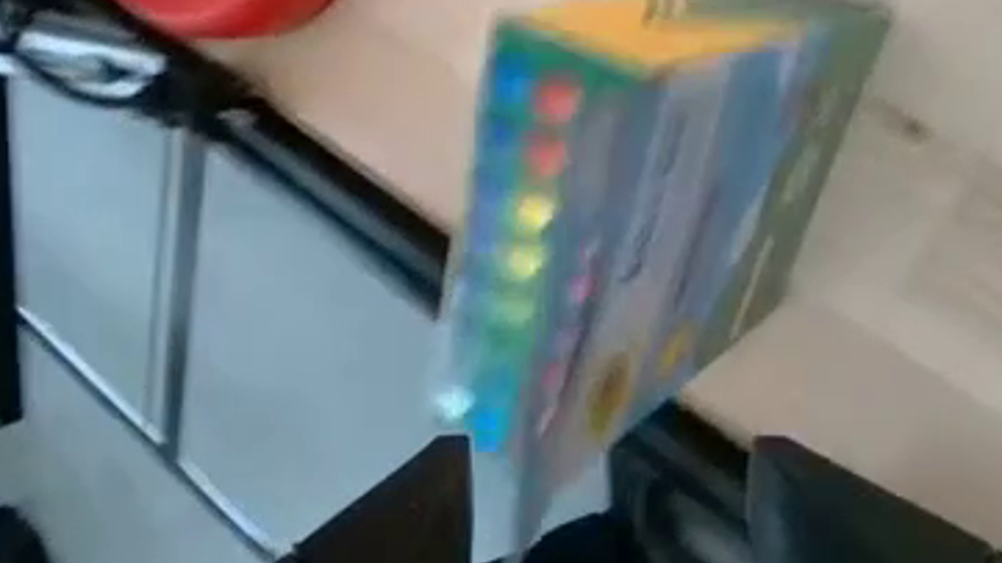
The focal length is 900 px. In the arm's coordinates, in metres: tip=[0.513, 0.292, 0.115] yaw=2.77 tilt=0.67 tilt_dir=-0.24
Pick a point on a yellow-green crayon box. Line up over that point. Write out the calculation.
Yellow-green crayon box: pixel (667, 95)
Where the gripper would land: (922, 228)
Gap right in the picture: about -0.012 m
Gap up in the picture: about 0.040 m
Picture right, in the arm's axes = (cos(yaw), sin(yaw)) = (cos(2.77), sin(2.77)) = (-0.932, 0.363)
Picture up, in the arm's axes = (-sin(yaw), cos(yaw)) = (-0.363, -0.932)
Move = gap right * picture right + gap up * picture up = -0.012 * (-0.932, 0.363) + 0.040 * (-0.363, -0.932) = (-0.003, -0.042) m
Target = tip + move = (0.513, 0.292) + (-0.003, -0.042) = (0.510, 0.250) m
Distance to move = sqrt((-0.003)^2 + (-0.042)^2) = 0.042 m
Already lined up (within 0.02 m)? 0.042 >= 0.02, so no
